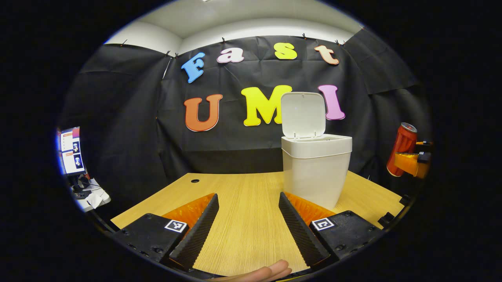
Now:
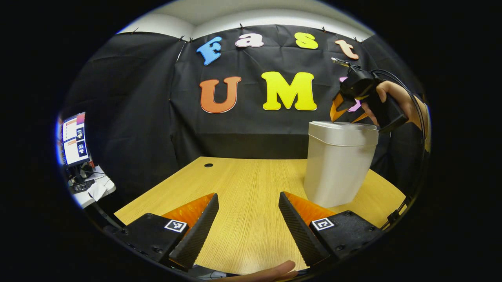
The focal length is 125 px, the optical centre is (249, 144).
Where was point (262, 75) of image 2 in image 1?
[242, 91]
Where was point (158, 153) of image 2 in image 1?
[148, 170]
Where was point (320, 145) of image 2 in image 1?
[290, 159]
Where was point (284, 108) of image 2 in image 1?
[264, 123]
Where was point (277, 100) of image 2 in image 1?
[257, 115]
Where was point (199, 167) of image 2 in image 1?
[186, 182]
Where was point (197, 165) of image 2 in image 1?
[185, 181]
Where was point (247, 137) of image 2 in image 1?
[230, 153]
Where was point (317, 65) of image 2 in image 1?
[296, 76]
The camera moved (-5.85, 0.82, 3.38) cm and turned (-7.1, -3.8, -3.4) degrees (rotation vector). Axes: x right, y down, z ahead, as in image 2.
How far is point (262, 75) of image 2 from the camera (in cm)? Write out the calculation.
Same point in image 1: (242, 91)
Lens distortion: too large to triangulate
Depth ~ 69.1 cm
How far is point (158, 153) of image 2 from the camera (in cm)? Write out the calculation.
Same point in image 1: (148, 170)
Lens distortion: too large to triangulate
Depth ~ 68.3 cm
